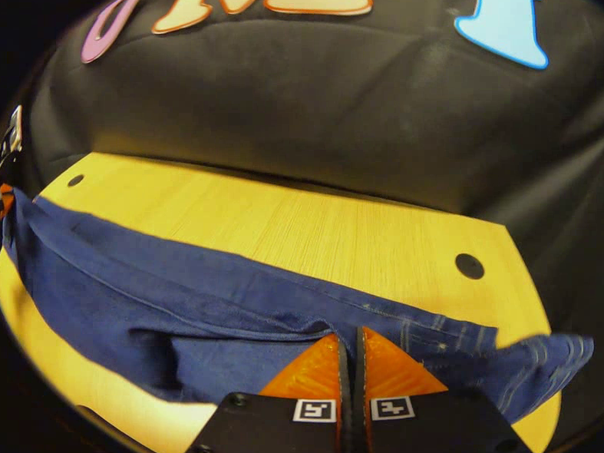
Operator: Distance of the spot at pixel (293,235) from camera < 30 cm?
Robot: No.
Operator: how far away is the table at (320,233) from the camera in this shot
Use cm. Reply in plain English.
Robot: 36.6 cm from the camera.
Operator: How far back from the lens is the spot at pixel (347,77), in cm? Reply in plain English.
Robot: Estimated at 28.4 cm.
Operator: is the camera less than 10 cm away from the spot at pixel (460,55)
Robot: No.
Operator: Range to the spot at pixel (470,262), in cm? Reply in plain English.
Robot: That's 32.5 cm.
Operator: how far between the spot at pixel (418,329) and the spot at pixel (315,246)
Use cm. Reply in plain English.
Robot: Somewhere around 18.6 cm.
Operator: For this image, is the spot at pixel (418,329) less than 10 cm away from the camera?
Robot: No.
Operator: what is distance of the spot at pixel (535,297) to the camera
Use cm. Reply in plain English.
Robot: 25.8 cm, roughly.
